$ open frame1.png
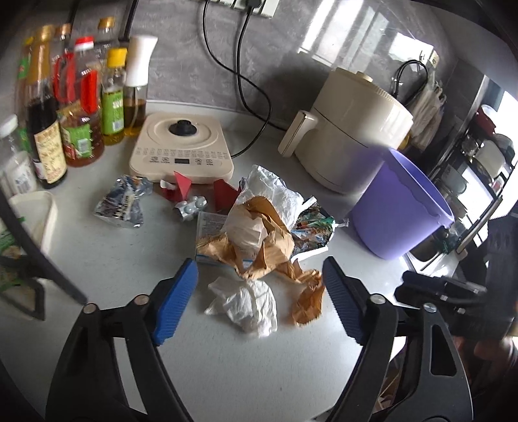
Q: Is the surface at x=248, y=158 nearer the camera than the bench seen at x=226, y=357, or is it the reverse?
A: The bench seen at x=226, y=357.
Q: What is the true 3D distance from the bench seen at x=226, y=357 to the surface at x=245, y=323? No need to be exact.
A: 4 centimeters.
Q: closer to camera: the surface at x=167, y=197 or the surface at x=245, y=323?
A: The surface at x=245, y=323.
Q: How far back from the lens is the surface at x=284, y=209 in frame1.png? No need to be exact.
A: 24 centimeters.
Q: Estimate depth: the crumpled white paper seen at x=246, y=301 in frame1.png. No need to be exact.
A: 18 centimeters.
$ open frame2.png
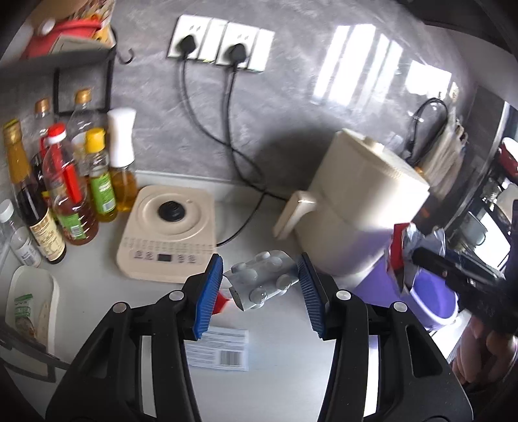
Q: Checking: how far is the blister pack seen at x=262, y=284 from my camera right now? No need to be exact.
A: 11 centimeters.
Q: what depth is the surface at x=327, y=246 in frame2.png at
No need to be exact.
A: 36 centimeters.
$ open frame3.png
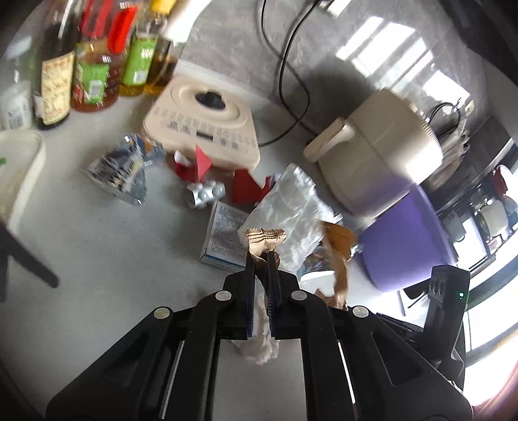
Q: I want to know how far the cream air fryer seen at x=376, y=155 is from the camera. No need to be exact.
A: 32 centimeters.
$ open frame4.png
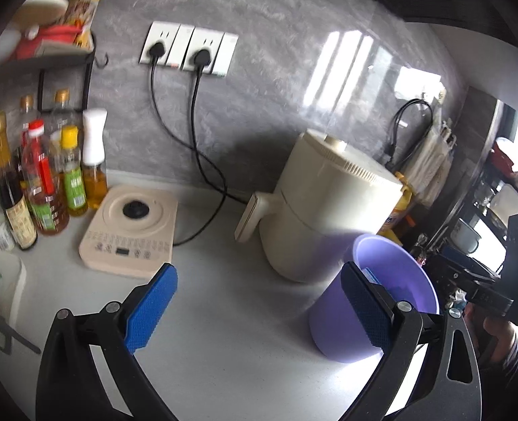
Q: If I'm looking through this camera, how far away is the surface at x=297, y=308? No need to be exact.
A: 34 centimeters.
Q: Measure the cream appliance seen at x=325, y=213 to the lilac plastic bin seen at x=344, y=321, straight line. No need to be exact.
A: 16 centimeters.
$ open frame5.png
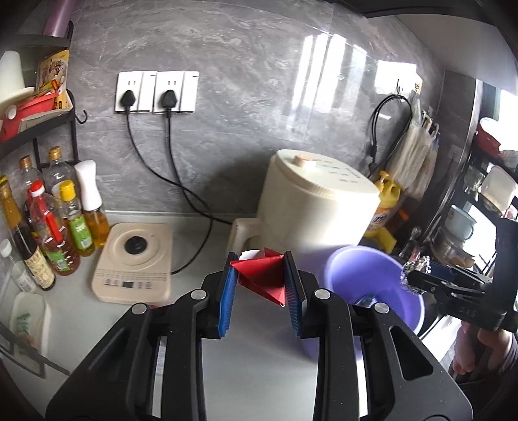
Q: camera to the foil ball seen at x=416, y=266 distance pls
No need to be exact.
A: 18 centimeters.
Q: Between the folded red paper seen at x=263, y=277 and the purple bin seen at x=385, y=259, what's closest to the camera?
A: The folded red paper.
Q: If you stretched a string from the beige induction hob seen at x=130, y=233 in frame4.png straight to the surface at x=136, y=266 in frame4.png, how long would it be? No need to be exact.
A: 7 centimeters.
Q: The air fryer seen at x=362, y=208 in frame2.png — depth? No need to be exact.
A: 29 centimeters.
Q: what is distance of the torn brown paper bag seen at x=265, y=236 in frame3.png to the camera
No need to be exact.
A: 14 centimeters.
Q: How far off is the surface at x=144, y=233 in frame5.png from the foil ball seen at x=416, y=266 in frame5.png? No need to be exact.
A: 53 centimeters.
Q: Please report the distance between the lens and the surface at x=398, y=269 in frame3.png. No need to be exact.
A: 27 centimeters.
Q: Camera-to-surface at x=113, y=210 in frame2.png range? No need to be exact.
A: 32 centimeters.
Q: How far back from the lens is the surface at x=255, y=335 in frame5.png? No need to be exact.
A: 31 centimeters.
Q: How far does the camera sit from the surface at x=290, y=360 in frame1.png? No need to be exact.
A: 17 centimeters.
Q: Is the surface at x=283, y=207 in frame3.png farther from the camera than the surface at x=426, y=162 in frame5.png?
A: No.
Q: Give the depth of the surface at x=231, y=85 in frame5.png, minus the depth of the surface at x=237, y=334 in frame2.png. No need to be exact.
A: 12 centimeters.
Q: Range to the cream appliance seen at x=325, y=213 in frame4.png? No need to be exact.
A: 30 centimeters.
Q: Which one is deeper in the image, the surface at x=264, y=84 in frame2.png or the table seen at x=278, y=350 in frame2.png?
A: The surface at x=264, y=84 in frame2.png.
